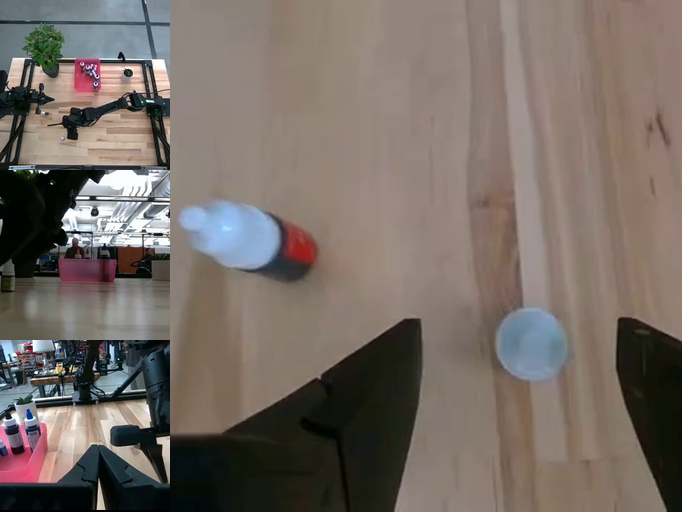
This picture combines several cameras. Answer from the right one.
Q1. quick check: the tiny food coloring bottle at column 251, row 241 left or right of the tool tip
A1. That's left.

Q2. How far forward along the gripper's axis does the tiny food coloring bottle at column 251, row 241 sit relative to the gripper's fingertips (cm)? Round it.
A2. 2 centimeters.

